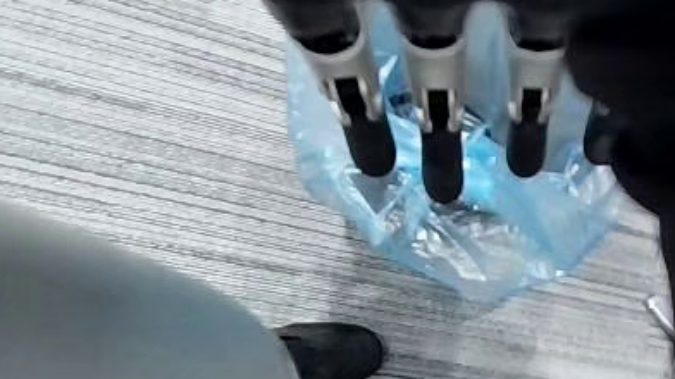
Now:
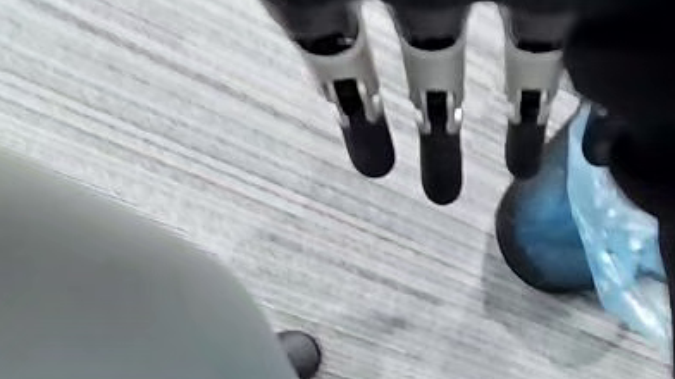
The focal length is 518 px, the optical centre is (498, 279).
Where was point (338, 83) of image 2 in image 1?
on the gripper
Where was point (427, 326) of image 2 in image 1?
[277, 295]
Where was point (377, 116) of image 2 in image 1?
on the gripper
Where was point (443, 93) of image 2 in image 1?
on the gripper
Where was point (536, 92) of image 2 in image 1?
on the gripper
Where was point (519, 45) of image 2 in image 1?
on the gripper
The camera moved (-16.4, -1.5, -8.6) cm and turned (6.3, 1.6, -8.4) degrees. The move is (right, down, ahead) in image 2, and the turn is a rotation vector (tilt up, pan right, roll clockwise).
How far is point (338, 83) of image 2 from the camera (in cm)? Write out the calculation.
Same point in image 1: it moves with the camera, so can't triangulate
Depth ≈ 12.9 cm
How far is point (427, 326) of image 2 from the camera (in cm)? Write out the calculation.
Same point in image 1: (277, 295)
Lens distortion: small
Corrected for the turn = (277, 295) rotated by (-6.3, -1.6, 8.4) degrees = (254, 318)
Parallax in x = 254 - 427 = -173 px
Pixels from centre = 254 - 498 = -244 px
Depth = (focal length · move right - pixels from centre · move ahead) / parallax = (518 · (-16.4) - (-244) · (-8.6)) / (-173) = (-8495.2 - 2098.4) / (-173) = -10593.6 / (-173) = 61.2 cm
